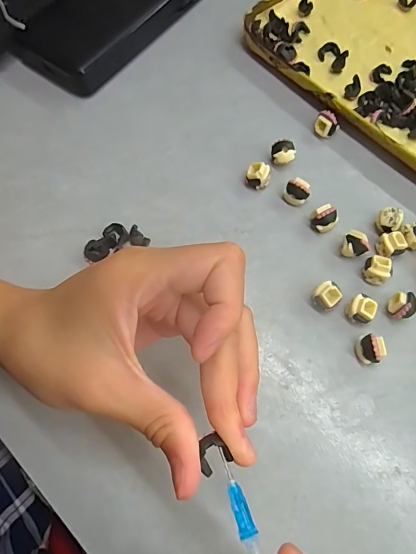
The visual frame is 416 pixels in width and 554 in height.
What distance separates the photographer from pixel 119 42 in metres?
0.32

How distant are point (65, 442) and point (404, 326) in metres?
0.20

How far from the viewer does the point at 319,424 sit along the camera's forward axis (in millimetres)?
220

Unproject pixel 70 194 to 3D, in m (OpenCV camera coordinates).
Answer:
(-0.096, -0.058, 0.290)

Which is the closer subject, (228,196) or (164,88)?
(228,196)

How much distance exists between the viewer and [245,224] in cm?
27.1

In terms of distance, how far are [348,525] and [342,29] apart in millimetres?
354

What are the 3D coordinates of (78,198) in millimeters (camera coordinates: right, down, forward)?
(-90, -54, 290)

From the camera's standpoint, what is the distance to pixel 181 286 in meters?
0.15

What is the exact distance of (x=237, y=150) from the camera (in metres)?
0.29

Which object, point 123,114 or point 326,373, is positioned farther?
point 123,114

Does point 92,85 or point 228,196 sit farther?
point 92,85

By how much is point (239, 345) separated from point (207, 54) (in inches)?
10.51

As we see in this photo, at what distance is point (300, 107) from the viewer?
0.30 metres

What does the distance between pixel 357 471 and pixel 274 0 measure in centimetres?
34.9

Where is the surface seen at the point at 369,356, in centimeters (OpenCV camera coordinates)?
(9.1, 4.5, 22.5)

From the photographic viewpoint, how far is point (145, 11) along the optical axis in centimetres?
32.4

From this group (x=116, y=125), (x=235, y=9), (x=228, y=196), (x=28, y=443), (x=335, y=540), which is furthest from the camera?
(x=235, y=9)

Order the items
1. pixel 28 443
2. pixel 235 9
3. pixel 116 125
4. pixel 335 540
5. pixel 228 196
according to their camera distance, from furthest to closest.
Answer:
1. pixel 235 9
2. pixel 116 125
3. pixel 228 196
4. pixel 28 443
5. pixel 335 540

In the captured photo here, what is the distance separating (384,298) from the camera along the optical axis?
0.24m

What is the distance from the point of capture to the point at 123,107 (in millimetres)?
321

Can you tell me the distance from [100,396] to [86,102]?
0.25 m

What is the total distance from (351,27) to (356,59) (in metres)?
0.04
